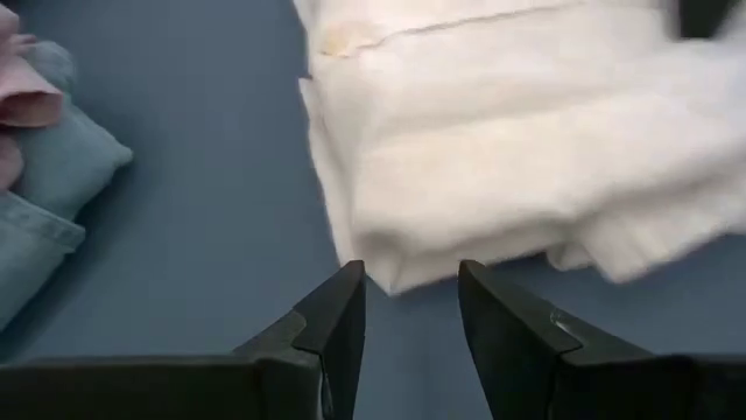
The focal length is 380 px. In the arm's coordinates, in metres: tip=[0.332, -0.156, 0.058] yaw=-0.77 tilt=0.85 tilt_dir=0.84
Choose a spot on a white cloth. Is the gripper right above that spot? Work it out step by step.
White cloth: pixel (527, 130)
Going straight down, the gripper lands at: (406, 320)
Error right in the picture ≈ 0.045 m
Error up in the picture ≈ 0.058 m
Picture right, in the arm's axes = (cos(yaw), sin(yaw)) = (cos(-0.77), sin(-0.77)) = (0.718, -0.696)
Picture up, in the arm's axes = (-sin(yaw), cos(yaw)) = (0.696, 0.718)
Move = error right * picture right + error up * picture up = 0.045 * (0.718, -0.696) + 0.058 * (0.696, 0.718) = (0.073, 0.010) m
Target = tip + move = (0.332, -0.156) + (0.073, 0.010) = (0.405, -0.146) m
Length of the move = sqrt(0.073^2 + 0.010^2) = 0.074 m
Lined up (within 0.02 m)? 0.074 >= 0.02, so no
